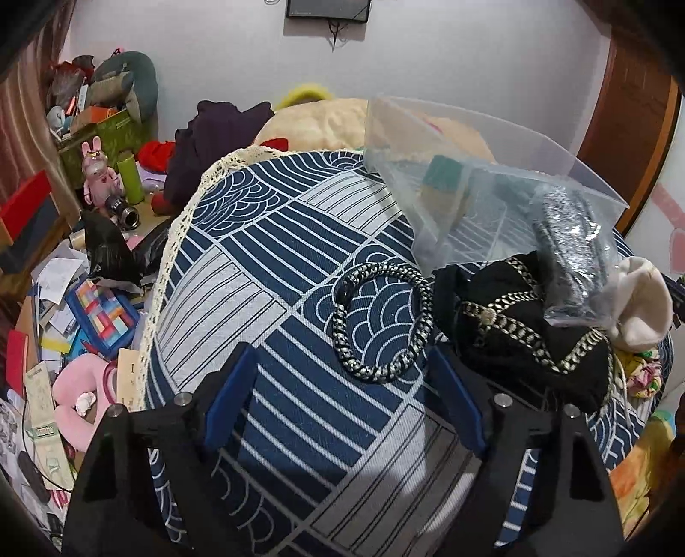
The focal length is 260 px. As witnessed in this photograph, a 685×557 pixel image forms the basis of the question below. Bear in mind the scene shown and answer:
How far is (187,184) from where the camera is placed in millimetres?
482

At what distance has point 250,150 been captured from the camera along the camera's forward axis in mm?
257

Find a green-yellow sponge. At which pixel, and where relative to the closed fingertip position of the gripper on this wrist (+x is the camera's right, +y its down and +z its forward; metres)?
(441, 180), offset (0.050, -0.084, -0.009)

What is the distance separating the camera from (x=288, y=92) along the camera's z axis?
45.18 inches

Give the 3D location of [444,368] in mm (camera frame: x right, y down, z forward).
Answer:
(40, 37, 95)

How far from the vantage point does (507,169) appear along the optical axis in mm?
102

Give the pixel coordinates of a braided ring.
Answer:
(381, 321)

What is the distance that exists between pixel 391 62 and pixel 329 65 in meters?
0.336

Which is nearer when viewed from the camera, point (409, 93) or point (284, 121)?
point (284, 121)

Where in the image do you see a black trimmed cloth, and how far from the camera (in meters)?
(526,334), 0.090 meters

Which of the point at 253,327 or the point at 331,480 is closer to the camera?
the point at 331,480

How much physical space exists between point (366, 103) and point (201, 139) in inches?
18.23

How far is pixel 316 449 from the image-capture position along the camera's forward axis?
0.299 feet

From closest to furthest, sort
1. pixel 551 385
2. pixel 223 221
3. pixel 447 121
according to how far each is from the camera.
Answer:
1. pixel 551 385
2. pixel 223 221
3. pixel 447 121

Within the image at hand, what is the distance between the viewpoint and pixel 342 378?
11.4 cm

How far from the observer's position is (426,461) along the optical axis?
8.9 cm

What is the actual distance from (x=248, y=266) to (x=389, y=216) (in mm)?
108

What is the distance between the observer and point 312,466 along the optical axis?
86mm

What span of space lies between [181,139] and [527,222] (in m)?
0.777

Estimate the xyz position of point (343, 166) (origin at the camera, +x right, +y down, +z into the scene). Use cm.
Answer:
(0.1, -10.9, 24.6)
